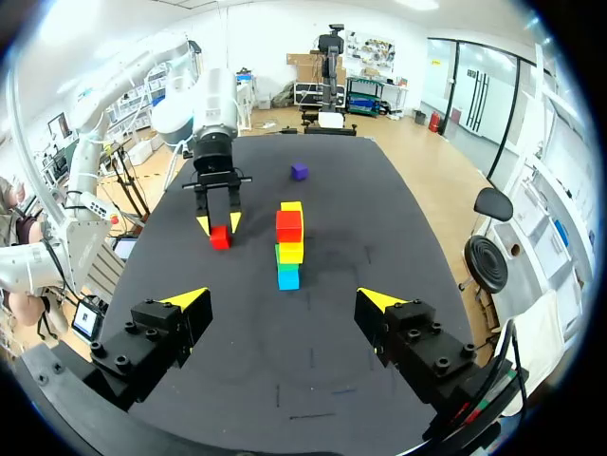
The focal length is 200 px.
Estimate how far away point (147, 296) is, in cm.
27.4
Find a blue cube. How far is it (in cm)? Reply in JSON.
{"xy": [287, 277], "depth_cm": 28.9}
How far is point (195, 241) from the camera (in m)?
0.365
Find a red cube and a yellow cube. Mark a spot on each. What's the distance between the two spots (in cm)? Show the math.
Red cube: pixel (287, 218), depth: about 24.3 cm
Yellow cube: pixel (289, 251), depth: about 25.4 cm
Difference in the image plane: about 4.1 cm
Depth difference = 25.4 - 24.3 = 1.1 cm
Distance = sqrt(difference in the image plane^2 + depth difference^2) = sqrt(4.1^2 + 1.1^2) = 4.2 cm
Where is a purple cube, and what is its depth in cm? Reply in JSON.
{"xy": [298, 170], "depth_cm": 48.3}
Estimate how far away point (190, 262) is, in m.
0.332
